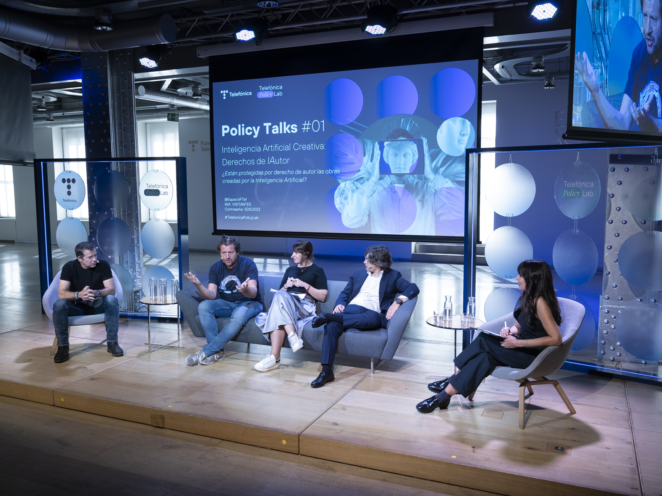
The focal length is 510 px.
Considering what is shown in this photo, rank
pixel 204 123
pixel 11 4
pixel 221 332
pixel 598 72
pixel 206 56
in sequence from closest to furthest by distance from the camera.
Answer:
pixel 598 72 → pixel 221 332 → pixel 11 4 → pixel 206 56 → pixel 204 123

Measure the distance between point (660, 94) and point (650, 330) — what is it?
200 centimetres

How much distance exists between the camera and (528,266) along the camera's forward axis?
343cm

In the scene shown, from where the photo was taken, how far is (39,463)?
10.2 feet

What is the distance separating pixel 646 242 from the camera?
4.13 metres

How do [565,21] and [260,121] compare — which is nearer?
[565,21]

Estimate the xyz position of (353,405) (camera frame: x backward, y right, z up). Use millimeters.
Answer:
(-3663, 164, -1123)

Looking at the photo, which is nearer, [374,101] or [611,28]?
[611,28]

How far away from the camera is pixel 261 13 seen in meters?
6.13

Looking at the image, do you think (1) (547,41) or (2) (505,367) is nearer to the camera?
(2) (505,367)

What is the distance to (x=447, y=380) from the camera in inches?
147

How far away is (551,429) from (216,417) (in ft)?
7.19

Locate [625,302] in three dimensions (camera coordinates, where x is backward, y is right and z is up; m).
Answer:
(-4.27, 2.46, -0.46)

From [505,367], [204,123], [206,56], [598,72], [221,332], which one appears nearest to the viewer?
[598,72]

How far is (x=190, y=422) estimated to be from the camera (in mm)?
3502

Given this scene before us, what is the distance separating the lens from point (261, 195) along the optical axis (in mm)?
6323

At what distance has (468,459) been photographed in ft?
9.45

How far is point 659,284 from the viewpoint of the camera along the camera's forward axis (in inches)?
161

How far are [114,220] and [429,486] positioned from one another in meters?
4.83

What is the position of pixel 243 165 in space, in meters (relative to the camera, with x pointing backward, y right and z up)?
(-6.34, -1.09, 1.02)

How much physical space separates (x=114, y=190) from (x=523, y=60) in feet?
22.0

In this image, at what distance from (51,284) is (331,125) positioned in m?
3.37

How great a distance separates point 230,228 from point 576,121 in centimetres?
459
